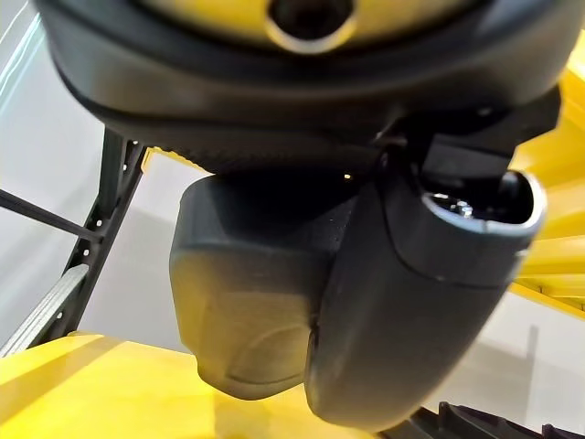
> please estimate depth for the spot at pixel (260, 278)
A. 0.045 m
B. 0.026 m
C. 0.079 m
C
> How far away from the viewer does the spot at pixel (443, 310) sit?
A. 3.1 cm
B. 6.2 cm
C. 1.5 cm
B
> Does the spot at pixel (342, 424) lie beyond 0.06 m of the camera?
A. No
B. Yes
B
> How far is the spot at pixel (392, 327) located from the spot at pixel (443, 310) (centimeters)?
1.2 cm
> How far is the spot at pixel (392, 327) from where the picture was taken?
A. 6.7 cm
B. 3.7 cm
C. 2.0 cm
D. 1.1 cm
A
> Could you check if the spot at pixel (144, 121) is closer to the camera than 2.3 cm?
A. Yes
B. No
B
